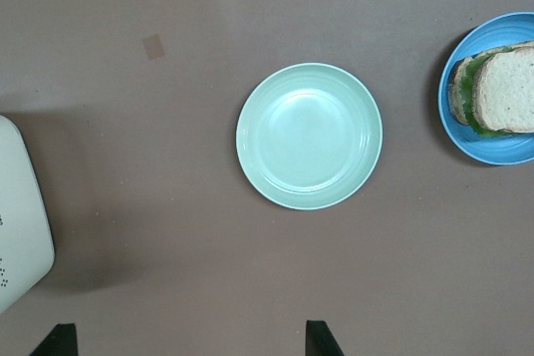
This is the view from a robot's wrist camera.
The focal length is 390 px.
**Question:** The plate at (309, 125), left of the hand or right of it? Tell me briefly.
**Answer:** I'd say right.

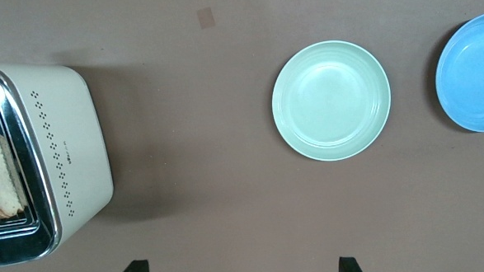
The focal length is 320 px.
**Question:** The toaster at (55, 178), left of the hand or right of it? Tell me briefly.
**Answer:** I'd say left.

